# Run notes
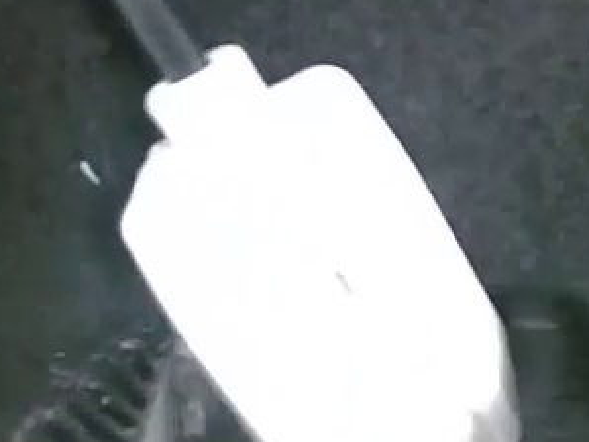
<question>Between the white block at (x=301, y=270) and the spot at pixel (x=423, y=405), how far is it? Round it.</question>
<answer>0.02m</answer>
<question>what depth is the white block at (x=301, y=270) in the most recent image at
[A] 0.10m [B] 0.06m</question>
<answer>A</answer>
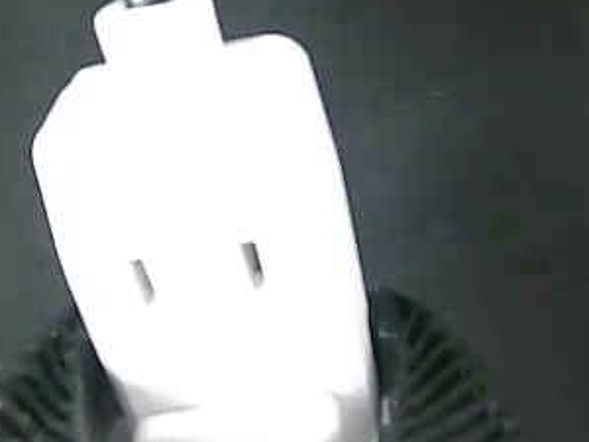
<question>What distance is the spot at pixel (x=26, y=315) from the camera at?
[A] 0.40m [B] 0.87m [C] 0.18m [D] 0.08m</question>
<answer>C</answer>
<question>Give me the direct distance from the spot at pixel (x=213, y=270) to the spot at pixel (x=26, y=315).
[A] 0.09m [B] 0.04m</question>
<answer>A</answer>
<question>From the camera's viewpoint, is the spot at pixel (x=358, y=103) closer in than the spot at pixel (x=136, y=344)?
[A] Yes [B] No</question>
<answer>B</answer>
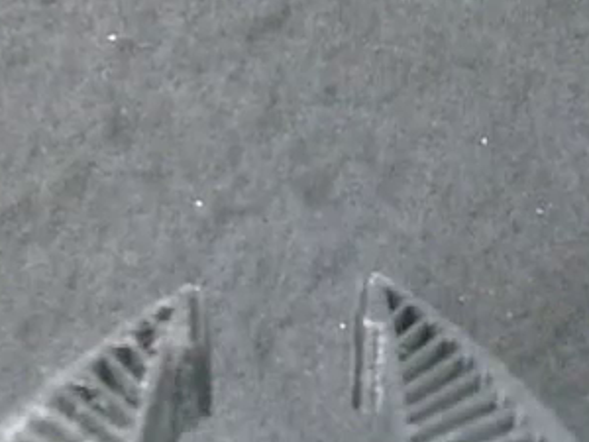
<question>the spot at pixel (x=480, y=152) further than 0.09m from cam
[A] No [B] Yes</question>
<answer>B</answer>
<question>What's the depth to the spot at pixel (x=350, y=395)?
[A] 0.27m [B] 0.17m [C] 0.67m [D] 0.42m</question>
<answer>B</answer>
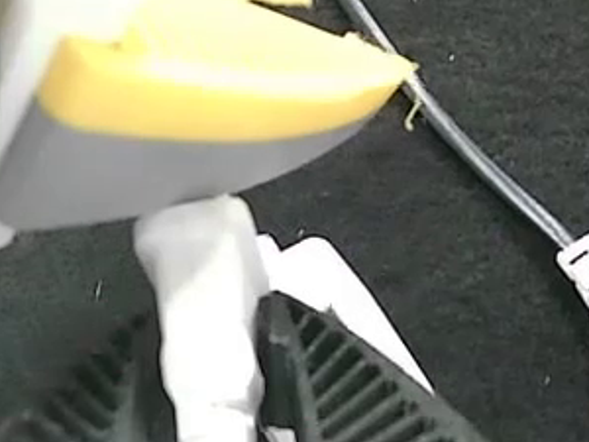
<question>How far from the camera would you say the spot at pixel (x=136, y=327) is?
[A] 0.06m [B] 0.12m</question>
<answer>B</answer>
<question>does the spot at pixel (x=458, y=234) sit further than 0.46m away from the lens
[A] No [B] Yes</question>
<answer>A</answer>
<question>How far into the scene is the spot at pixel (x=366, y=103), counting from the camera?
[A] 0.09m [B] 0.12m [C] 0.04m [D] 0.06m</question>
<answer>B</answer>
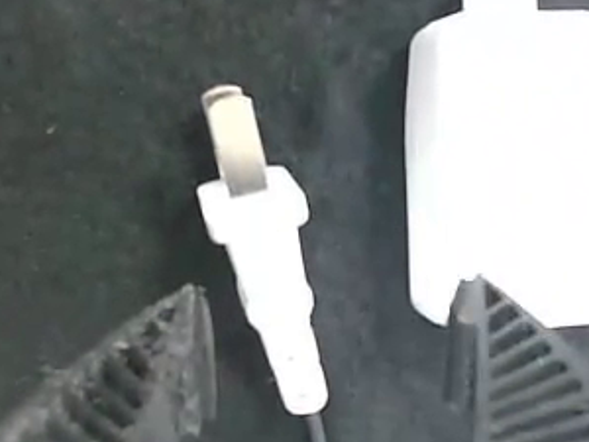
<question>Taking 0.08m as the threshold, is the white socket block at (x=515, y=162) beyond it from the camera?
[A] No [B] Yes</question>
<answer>B</answer>
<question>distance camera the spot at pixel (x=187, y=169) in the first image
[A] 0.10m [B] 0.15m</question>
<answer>A</answer>
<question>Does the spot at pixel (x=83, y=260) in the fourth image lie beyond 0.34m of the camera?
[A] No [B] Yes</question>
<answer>A</answer>
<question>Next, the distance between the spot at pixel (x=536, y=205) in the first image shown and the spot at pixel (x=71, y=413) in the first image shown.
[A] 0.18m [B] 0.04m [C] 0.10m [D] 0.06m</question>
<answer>D</answer>
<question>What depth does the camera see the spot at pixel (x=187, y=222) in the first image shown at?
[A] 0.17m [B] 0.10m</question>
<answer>B</answer>
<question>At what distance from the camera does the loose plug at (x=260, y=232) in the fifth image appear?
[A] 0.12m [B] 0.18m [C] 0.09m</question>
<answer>A</answer>
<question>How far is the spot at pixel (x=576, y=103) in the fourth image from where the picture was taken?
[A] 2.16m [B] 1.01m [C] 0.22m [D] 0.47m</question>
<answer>C</answer>
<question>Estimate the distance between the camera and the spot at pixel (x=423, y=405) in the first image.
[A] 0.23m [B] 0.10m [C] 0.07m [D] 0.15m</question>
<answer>B</answer>
